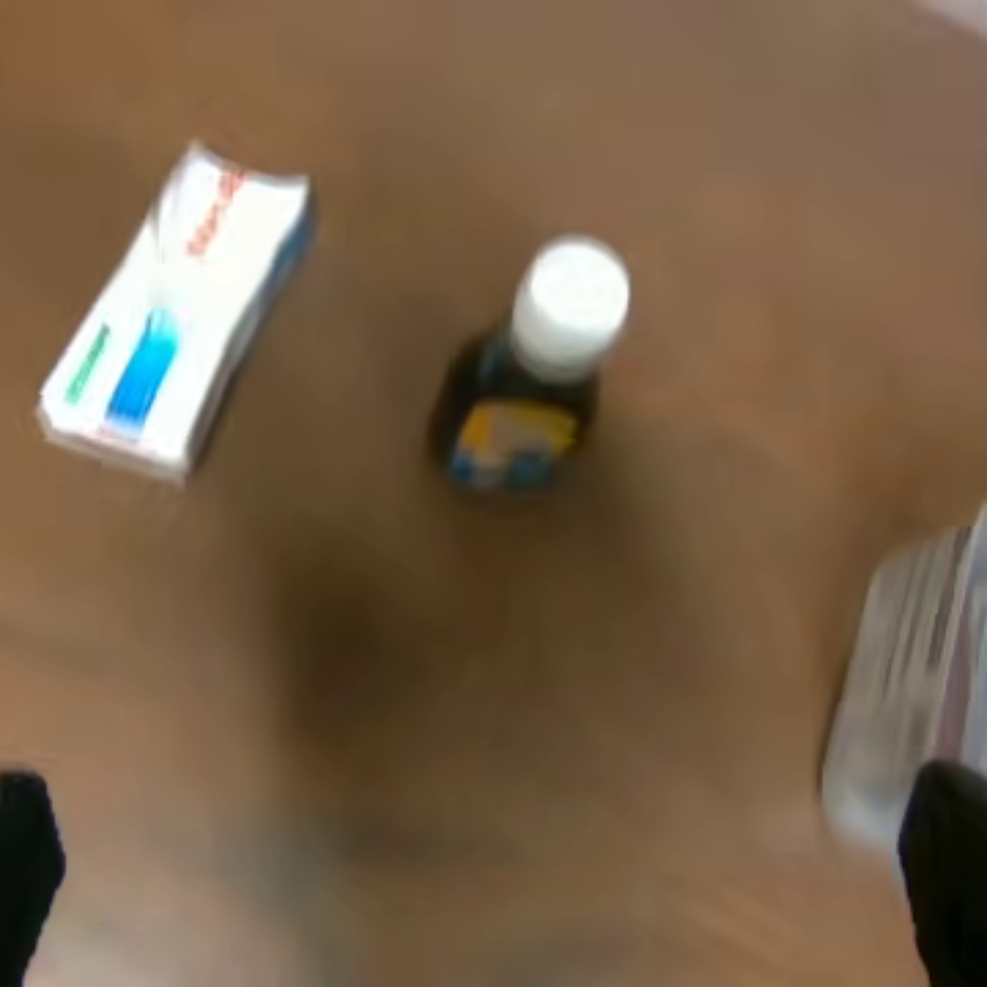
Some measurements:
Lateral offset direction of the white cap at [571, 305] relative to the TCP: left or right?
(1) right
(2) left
1
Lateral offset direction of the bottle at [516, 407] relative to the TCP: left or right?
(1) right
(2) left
1
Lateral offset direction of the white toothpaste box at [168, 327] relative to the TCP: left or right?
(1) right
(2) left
2
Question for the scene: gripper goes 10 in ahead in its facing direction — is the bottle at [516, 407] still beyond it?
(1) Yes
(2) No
2
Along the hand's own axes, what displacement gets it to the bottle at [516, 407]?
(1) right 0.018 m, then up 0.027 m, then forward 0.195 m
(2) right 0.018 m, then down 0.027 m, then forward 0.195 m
2
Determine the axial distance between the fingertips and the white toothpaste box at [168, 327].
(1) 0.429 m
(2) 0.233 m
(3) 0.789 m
2
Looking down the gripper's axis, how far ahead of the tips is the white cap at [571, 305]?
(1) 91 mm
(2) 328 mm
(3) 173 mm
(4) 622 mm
3
